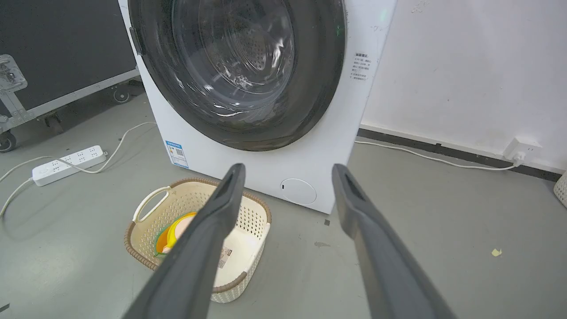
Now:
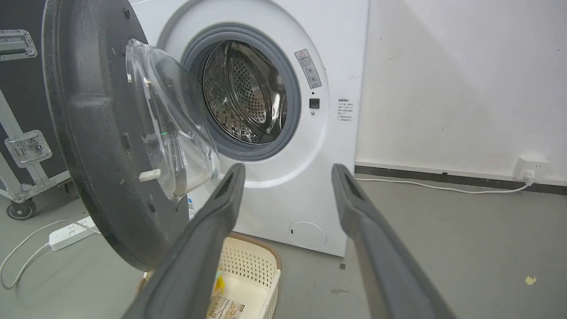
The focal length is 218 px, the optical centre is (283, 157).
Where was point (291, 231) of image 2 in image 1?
[282, 186]
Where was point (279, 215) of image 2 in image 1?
[272, 170]
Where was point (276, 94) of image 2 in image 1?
[279, 38]
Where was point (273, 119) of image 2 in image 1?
[273, 68]
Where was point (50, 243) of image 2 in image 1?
[34, 178]
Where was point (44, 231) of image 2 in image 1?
[27, 166]
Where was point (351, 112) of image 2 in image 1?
[367, 70]
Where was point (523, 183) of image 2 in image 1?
[511, 163]
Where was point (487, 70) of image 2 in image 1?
[509, 41]
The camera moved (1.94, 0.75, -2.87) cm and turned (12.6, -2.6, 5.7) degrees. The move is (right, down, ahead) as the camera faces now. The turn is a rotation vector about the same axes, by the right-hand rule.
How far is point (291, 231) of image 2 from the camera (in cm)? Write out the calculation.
Match in image 1: (282, 186)
Lens distortion: small
With the camera's turn undone = (282, 186) rotated by (-12.6, 2.6, -5.7) degrees = (298, 237)
Parallax in x = 298 - 291 = 7 px, too small to triangulate
Estimated depth ≈ 66.7 cm
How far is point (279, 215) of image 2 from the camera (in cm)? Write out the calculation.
Match in image 1: (272, 170)
Lens distortion: small
With the camera's turn undone = (272, 170) rotated by (-12.6, 2.6, -5.7) degrees = (286, 220)
Parallax in x = 286 - 279 = 7 px, too small to triangulate
Estimated depth ≈ 65.4 cm
